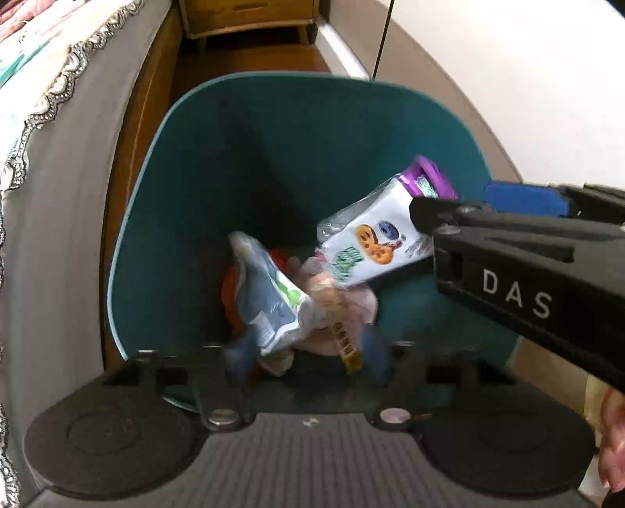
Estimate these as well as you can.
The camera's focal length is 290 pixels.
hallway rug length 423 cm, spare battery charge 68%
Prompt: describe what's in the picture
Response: A gripper camera looks down into a teal bin holding a few crumpled wrappers, with a white and purple packet near a black arm marked DAS and a bed edge on the left.

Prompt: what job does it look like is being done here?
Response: It looks like trash is being dropped into or picked out of a bin with a gripper.

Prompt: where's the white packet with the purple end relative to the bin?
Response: inside or just above it

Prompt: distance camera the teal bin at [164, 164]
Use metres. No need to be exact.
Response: 0.16

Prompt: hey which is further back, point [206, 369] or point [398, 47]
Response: point [398, 47]

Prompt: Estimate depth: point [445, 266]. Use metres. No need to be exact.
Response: 0.09

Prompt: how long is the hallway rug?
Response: The hallway rug is 423 cm long.

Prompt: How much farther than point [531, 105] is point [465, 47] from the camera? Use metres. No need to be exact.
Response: 0.07

